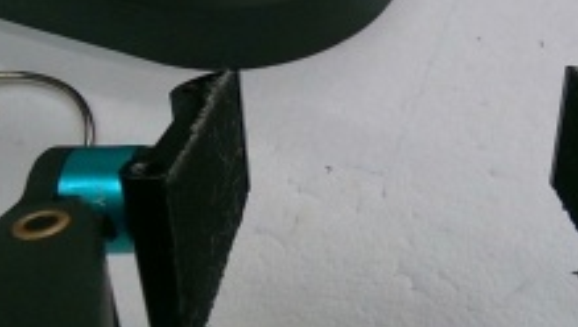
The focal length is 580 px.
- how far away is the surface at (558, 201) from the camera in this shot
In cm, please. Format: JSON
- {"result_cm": 17.6}
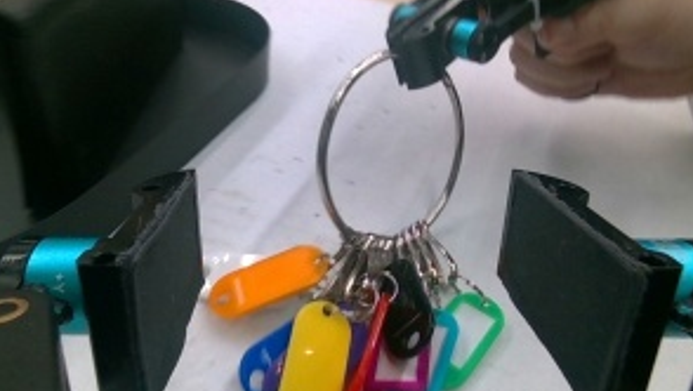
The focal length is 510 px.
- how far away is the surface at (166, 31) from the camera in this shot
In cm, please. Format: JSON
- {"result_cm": 32.2}
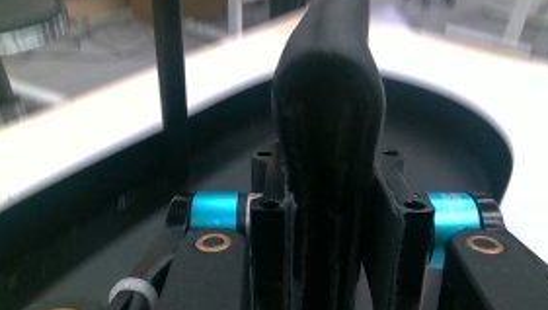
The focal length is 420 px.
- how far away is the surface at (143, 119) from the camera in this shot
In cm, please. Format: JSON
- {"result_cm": 30.4}
